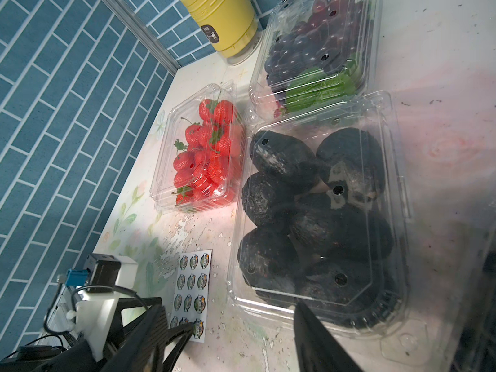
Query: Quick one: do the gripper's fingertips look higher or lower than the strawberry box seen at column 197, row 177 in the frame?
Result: lower
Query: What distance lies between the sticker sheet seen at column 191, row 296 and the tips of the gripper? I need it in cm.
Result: ~26.0 cm
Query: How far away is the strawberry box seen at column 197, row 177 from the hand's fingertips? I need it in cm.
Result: ~23.9 cm
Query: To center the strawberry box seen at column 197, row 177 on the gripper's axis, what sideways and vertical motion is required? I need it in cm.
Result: left 4.3 cm / down 3.6 cm
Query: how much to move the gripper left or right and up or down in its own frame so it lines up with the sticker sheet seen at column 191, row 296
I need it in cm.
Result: left 5.3 cm / down 19.5 cm
